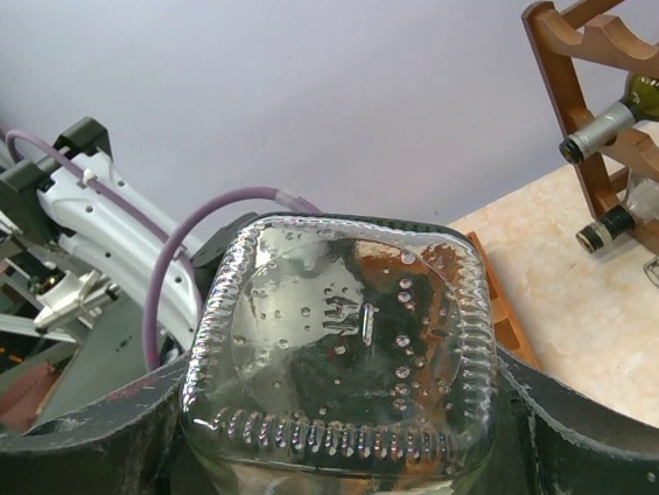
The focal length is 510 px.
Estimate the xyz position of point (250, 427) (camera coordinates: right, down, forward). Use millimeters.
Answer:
(-12, 29, 80)

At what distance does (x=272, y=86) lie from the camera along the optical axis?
0.727m

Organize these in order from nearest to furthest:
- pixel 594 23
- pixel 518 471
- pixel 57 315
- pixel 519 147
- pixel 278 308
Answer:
pixel 518 471 → pixel 278 308 → pixel 594 23 → pixel 519 147 → pixel 57 315

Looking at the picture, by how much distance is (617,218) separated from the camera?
1.724 feet

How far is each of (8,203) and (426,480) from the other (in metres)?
0.465

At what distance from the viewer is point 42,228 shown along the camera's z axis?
450 mm

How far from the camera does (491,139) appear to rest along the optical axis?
76.0 centimetres

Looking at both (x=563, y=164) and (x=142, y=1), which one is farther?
(x=563, y=164)

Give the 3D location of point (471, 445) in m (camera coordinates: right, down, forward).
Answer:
(0.023, 0.032, 0.078)

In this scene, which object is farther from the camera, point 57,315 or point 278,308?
point 57,315

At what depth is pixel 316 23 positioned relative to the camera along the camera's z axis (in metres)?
0.682

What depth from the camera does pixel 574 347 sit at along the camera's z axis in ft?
1.592

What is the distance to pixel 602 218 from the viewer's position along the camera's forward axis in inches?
21.13

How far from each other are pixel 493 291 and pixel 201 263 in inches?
13.12

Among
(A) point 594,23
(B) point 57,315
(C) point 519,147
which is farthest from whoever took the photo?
(B) point 57,315

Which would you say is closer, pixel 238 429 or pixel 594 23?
pixel 238 429

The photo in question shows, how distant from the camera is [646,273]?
0.464 meters

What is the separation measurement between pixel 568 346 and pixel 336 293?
0.470m

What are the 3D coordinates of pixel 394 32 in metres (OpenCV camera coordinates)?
(0.090, -0.293, 0.686)

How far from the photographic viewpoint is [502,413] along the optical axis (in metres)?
0.083

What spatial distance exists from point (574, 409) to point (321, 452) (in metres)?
0.041

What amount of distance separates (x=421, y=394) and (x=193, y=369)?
39 mm

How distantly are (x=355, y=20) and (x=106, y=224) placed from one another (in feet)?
1.443
